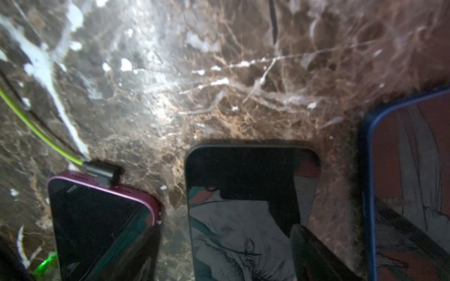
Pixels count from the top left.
end effector tip to the pink-edged phone distance	8 centimetres.
